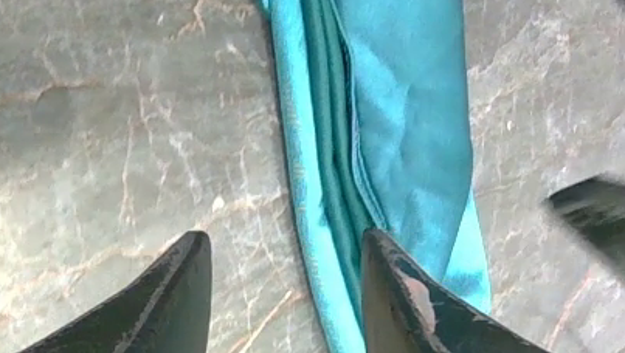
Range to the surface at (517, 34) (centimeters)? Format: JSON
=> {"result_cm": 29.9}
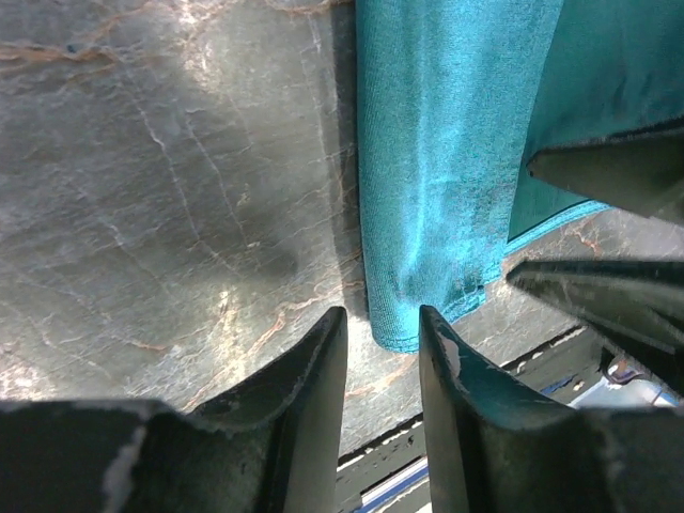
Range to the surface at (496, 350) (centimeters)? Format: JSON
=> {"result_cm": 26.7}
